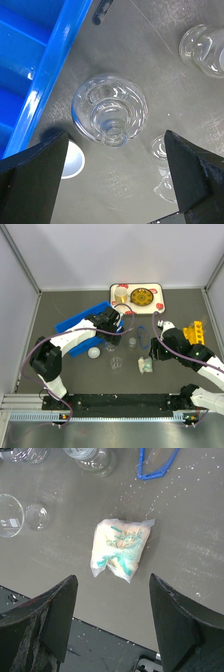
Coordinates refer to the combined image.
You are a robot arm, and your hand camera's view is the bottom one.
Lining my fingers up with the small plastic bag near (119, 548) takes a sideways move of 0.006 m right.
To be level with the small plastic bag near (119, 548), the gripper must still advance 0.096 m.
